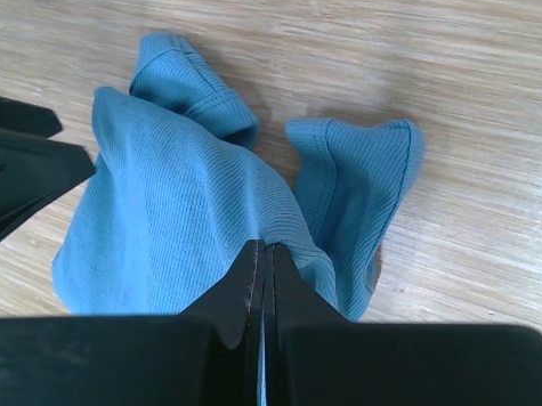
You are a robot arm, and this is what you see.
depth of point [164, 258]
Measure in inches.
7.6
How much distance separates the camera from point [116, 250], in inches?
8.9
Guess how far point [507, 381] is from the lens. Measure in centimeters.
3.1
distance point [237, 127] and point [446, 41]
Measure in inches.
3.8
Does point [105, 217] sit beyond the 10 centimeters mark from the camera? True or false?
True.
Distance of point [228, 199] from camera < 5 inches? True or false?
False.
